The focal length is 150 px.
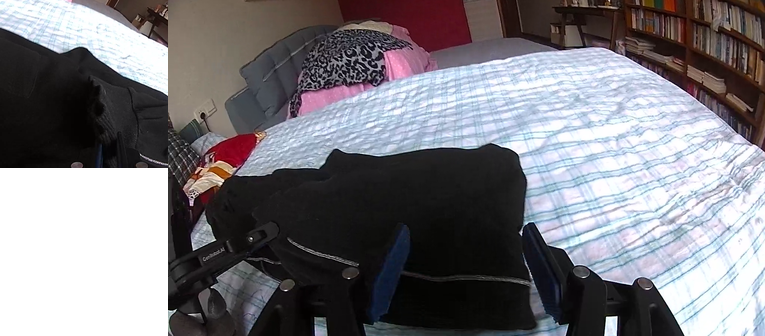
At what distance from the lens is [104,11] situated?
77.53 inches

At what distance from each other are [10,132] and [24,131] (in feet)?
0.045

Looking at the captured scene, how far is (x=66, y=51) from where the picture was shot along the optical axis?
0.334 meters

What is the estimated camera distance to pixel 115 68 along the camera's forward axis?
1.182ft

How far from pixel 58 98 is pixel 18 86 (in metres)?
0.048

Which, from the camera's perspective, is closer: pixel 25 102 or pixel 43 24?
pixel 25 102

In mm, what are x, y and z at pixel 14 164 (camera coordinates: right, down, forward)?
(-62, 65, 106)

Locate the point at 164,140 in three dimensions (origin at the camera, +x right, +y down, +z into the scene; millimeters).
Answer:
(122, 88, 200)

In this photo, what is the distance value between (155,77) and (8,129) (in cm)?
41.8

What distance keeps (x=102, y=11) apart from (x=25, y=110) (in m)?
2.044

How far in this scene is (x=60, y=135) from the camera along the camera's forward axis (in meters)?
0.146

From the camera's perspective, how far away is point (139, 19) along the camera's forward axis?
351.2 centimetres

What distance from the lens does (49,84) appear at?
6.52 inches

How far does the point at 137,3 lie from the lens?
390.9 centimetres

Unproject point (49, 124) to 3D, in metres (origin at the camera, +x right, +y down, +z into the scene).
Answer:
(-0.035, 0.039, 0.145)

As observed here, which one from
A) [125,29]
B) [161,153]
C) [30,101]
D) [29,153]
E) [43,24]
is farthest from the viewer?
[125,29]

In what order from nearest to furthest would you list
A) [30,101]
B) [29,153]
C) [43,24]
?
[29,153] → [30,101] → [43,24]

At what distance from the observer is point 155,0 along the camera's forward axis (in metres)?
3.272

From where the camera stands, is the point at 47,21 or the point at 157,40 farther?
the point at 157,40

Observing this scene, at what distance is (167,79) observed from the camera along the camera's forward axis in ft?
1.513

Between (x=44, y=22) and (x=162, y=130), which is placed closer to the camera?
(x=162, y=130)

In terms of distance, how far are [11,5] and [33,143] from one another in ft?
1.487
